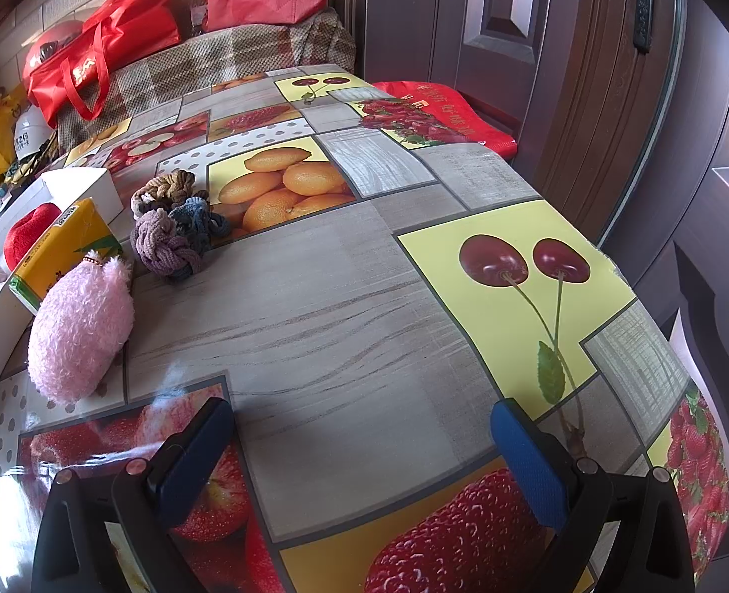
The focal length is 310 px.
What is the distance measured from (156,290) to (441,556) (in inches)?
7.22

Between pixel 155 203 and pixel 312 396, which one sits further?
pixel 155 203

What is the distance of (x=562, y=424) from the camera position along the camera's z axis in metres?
0.10

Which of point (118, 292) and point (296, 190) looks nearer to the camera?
point (118, 292)

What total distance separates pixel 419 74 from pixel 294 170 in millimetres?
624

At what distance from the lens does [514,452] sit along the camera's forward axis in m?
0.08

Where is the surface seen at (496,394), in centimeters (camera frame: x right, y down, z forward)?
(5.3, 3.9, 11.2)

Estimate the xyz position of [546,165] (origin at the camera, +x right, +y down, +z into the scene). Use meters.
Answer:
(0.212, -0.155, 0.290)

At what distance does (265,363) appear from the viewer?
12.0 cm

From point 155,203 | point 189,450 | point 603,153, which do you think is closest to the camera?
point 189,450

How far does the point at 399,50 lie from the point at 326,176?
605mm

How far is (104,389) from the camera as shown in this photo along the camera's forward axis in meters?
0.11

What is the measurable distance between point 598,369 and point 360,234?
144 millimetres

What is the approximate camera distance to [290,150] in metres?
0.23

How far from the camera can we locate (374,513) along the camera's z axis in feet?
0.28

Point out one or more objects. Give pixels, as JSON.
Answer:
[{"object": "pink toy", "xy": [81, 323]}, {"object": "dark door", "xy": [590, 73]}]

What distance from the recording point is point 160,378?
0.371 feet

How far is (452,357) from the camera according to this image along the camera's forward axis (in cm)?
12.3
